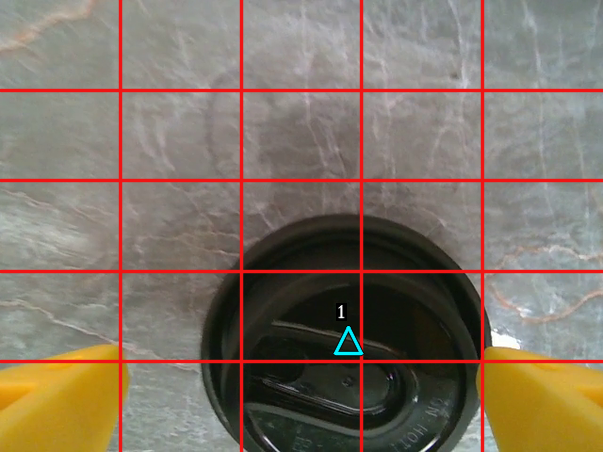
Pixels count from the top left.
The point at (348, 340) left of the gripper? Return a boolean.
false

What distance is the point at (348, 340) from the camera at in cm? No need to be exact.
10 cm

